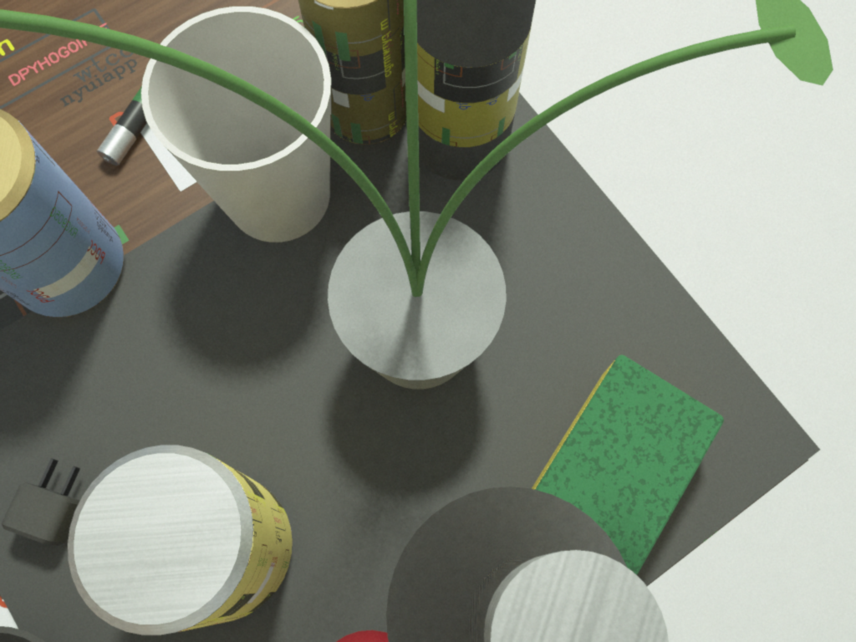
Q1. What distance is there between the plug @ (43, 509) and the battery @ (124, 132)?
A1. 22.1 cm

Q2. Need to know the nearer one: the surface at (484, 123) or the can @ (176, 542).
A2. the can @ (176, 542)

Q3. I'd like the distance from the camera to the plug @ (43, 509).
A3. 41.8 cm

Q4. What depth does the camera see the cup @ (242, 126) at?
A4. 47.2 cm

